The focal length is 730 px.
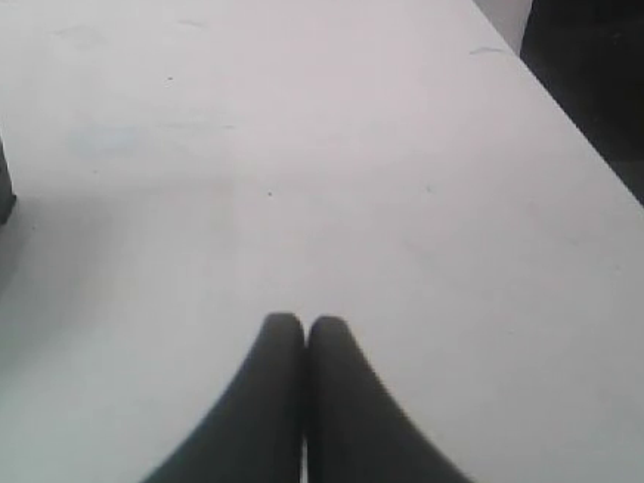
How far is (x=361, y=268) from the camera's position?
0.385 meters

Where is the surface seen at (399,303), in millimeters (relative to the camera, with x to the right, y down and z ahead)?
(38, 30, 367)

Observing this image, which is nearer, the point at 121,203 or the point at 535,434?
the point at 535,434

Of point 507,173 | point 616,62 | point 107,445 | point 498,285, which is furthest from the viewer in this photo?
point 616,62

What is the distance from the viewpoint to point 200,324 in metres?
0.351

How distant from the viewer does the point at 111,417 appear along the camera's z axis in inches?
12.05

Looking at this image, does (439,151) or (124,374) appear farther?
(439,151)

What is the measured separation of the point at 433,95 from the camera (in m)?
0.537

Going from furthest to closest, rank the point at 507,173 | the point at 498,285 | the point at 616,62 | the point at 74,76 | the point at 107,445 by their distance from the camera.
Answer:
the point at 616,62
the point at 74,76
the point at 507,173
the point at 498,285
the point at 107,445

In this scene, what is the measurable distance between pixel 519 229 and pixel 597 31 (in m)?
1.313

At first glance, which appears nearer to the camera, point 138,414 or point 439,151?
point 138,414

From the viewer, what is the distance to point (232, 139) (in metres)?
0.480

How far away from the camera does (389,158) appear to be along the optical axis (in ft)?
1.533

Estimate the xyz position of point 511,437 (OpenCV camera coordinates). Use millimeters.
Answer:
(77, 79, 307)

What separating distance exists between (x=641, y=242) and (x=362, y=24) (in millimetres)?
330

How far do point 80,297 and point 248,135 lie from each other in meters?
0.174

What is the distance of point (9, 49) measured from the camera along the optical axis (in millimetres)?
576

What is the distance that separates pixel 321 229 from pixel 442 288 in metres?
0.076

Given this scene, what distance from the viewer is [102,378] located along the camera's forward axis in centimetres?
32.1

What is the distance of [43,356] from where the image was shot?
0.330 m

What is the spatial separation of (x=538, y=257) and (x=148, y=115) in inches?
10.88

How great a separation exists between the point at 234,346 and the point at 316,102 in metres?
0.240

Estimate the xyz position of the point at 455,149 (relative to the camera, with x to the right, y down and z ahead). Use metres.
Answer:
(0.088, -0.061, 0.480)
